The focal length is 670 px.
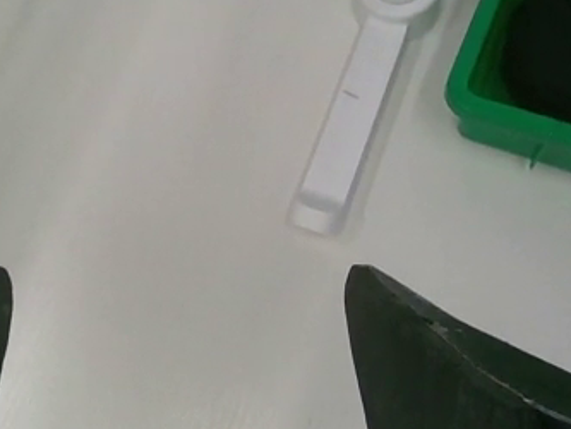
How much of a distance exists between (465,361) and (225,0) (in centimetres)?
45.8

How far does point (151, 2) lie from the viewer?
0.516 m

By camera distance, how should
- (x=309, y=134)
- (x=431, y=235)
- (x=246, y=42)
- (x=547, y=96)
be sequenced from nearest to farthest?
(x=547, y=96)
(x=431, y=235)
(x=309, y=134)
(x=246, y=42)

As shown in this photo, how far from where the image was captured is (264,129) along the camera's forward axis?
0.470 m

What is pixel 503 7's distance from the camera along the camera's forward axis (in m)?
0.437

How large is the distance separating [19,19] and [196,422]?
0.347 m

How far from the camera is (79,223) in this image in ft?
1.491

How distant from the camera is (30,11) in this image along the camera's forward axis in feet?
1.715

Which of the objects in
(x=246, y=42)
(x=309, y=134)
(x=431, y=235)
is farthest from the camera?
(x=246, y=42)

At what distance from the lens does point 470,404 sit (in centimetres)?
9.1

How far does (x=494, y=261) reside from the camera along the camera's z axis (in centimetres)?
42.8

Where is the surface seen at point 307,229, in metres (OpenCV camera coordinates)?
(0.013, 0.009, 0.440)

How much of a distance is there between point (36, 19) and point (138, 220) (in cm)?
20.2

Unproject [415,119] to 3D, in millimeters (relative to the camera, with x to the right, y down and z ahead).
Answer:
(86, -64, 465)

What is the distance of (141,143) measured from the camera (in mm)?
473

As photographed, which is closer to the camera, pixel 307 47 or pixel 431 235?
pixel 431 235

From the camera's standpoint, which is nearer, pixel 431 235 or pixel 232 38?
pixel 431 235

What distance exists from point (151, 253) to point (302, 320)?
109 mm

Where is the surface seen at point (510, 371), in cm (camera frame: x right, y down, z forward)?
(3.0, 2.1, 9.5)

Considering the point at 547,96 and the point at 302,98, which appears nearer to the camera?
the point at 547,96

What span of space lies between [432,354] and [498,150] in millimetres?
372

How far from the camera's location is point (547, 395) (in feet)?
0.286

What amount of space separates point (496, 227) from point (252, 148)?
0.537ft
